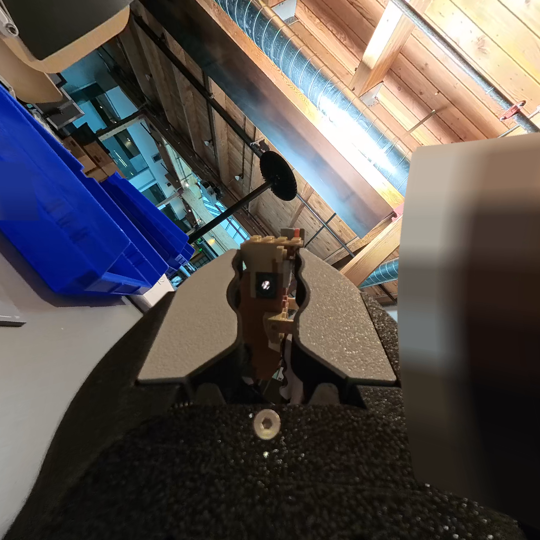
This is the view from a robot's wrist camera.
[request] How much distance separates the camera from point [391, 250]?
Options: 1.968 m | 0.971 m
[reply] 1.968 m
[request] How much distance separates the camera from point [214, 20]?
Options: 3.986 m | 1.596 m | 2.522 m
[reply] 2.522 m
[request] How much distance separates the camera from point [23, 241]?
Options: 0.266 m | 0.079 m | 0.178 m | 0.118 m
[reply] 0.266 m
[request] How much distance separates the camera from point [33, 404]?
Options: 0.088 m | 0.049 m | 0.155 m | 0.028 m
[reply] 0.155 m
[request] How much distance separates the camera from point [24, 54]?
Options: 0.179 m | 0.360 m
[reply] 0.360 m
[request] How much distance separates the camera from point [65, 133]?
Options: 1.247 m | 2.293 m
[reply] 2.293 m
